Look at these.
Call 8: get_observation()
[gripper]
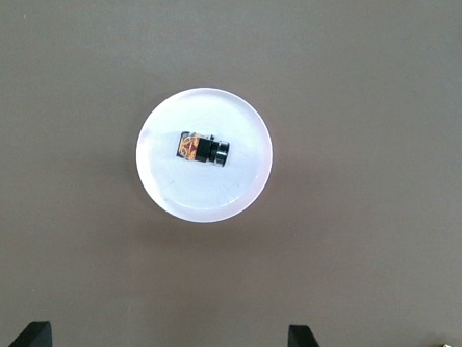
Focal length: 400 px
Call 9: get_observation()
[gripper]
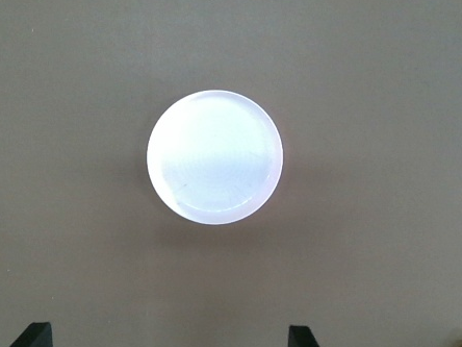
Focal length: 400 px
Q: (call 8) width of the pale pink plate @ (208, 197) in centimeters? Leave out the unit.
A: 18.8
